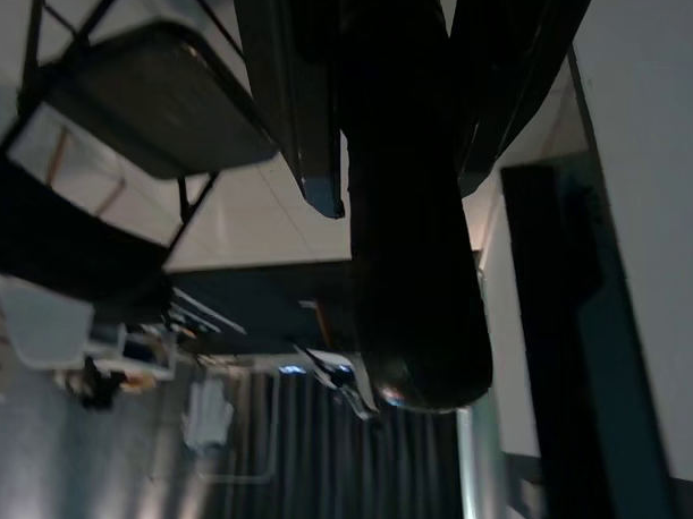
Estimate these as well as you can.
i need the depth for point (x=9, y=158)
around 75.8 centimetres
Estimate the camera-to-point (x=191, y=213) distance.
around 103.5 centimetres
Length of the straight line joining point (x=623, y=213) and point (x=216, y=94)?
around 70.9 centimetres
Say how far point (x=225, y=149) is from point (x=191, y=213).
around 18.8 centimetres
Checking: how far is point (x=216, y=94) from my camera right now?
around 80.6 centimetres
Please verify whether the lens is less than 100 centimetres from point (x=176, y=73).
yes
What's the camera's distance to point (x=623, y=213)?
around 69.1 centimetres
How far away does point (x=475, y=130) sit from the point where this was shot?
around 8.0 centimetres
